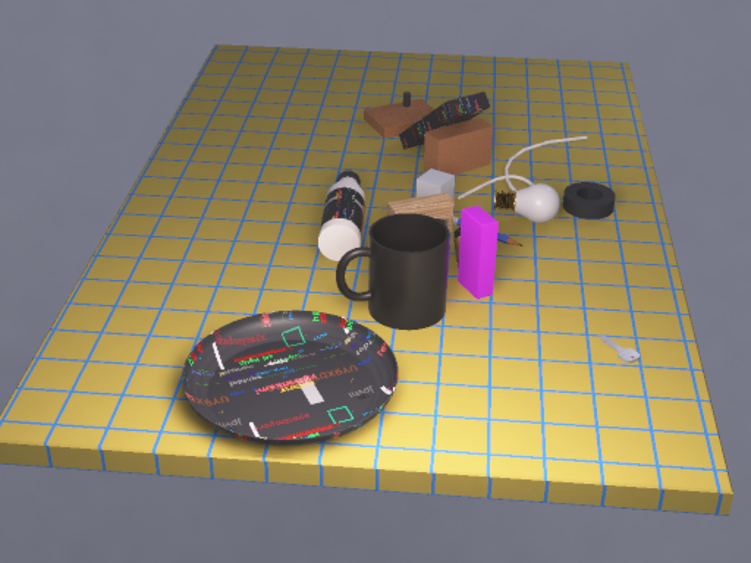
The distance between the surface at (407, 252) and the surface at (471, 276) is 125 mm.
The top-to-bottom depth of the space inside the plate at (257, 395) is 21 mm.
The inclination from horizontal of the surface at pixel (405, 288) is 90 deg.
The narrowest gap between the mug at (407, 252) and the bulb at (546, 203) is 180 mm.
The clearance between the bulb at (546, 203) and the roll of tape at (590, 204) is 20 mm.
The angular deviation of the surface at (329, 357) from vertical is 90 deg.
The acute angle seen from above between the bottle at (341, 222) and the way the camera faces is 3 deg.
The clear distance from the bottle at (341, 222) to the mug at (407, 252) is 67 mm.
